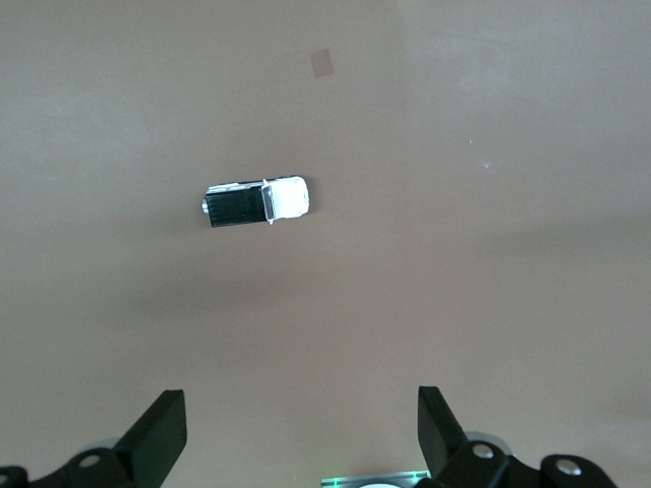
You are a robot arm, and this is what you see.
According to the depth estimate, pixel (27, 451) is 26 inches from the camera.
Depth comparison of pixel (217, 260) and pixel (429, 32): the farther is pixel (217, 260).
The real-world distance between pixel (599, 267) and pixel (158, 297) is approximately 25 inches.
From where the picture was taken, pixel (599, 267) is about 21 inches away.
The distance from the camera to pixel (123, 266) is 22 inches.
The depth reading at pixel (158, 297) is 22 inches.
